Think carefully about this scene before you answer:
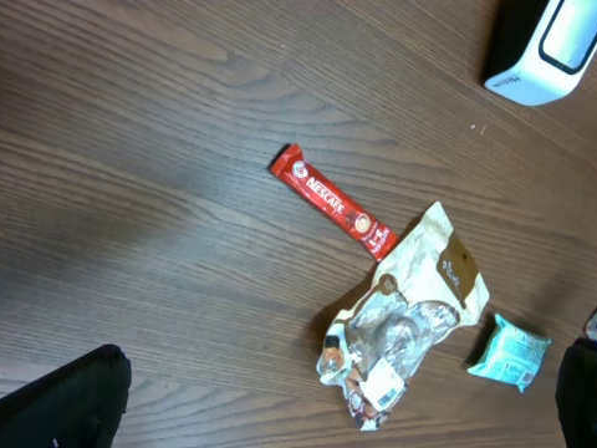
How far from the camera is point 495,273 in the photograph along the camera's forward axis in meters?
0.488

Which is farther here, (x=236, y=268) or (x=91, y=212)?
(x=236, y=268)

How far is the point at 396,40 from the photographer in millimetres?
397

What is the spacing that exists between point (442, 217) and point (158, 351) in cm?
31.6

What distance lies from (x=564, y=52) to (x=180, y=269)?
42.9cm

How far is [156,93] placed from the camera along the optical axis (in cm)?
33.0

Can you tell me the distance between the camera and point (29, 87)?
0.990ft

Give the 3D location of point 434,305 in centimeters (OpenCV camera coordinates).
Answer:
(14.8, 8.8, 42.5)

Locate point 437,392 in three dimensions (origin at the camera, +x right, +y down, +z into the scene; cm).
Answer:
(17.0, 20.6, 47.8)

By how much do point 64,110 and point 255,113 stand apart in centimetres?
14.3

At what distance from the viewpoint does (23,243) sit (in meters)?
0.313

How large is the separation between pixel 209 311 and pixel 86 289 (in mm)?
98

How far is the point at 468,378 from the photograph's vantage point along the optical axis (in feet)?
1.624

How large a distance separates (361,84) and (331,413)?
342 millimetres

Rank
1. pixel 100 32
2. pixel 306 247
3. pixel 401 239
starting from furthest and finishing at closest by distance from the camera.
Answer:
pixel 401 239 > pixel 306 247 > pixel 100 32

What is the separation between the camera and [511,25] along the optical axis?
416 millimetres

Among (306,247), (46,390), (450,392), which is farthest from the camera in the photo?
(450,392)

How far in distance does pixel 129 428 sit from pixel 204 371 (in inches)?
2.92

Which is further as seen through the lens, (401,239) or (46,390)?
(401,239)

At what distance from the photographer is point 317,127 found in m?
0.380

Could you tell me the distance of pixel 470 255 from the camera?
0.463 metres

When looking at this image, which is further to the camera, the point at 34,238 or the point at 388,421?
the point at 388,421

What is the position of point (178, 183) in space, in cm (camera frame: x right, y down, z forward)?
(-9.8, -3.3, 34.4)
